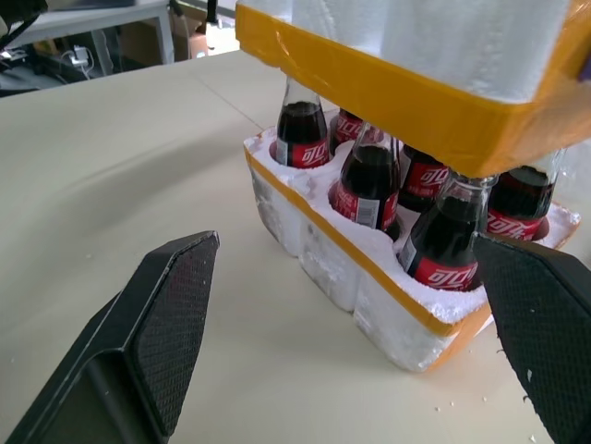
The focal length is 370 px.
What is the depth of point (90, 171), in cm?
47.2
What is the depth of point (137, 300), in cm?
6.4
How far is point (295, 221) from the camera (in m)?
0.323
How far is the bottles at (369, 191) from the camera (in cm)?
27.8
